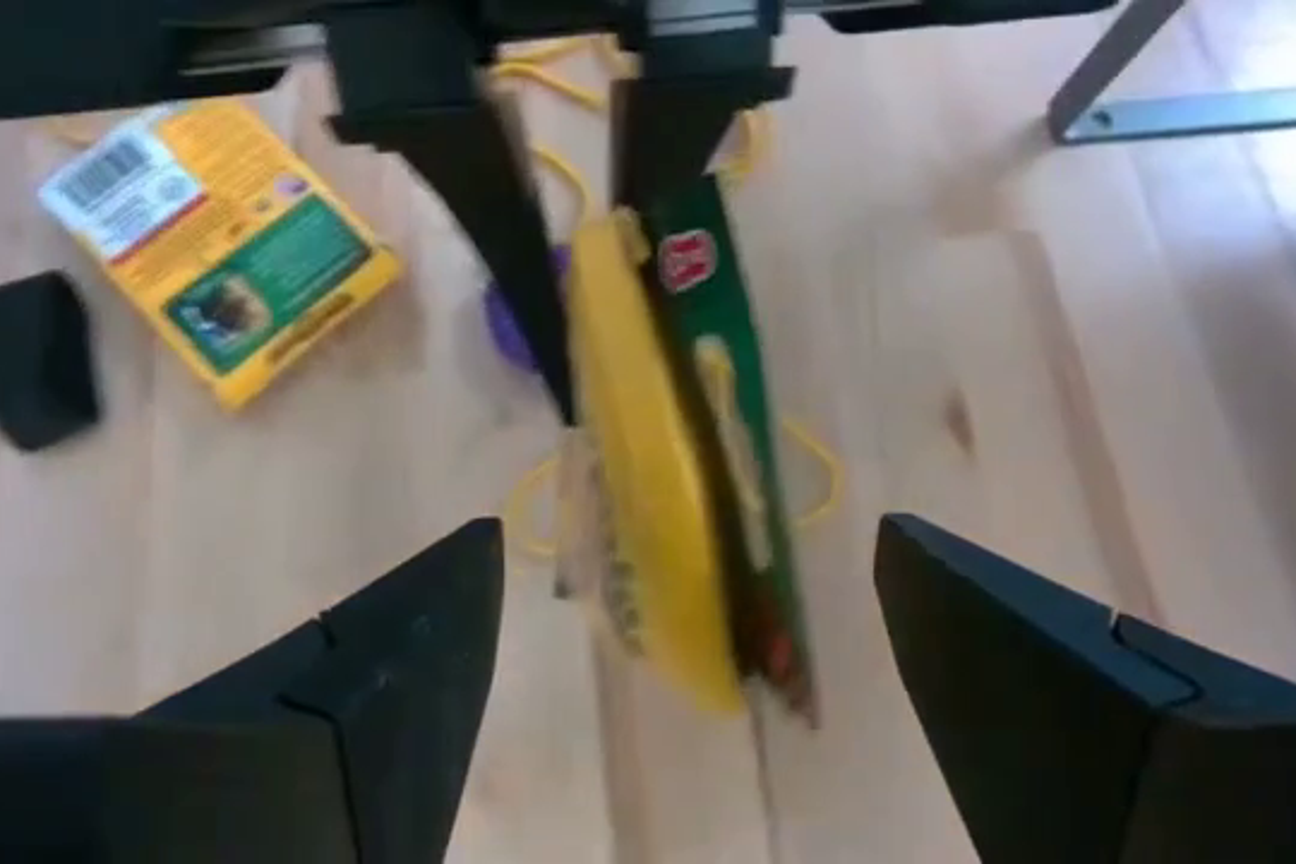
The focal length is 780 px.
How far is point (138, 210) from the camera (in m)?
0.256
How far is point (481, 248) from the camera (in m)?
0.150
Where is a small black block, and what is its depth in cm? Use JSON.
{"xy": [39, 358], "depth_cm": 22.9}
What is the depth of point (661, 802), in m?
0.229
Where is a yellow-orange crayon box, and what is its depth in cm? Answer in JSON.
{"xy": [241, 255], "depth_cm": 25.3}
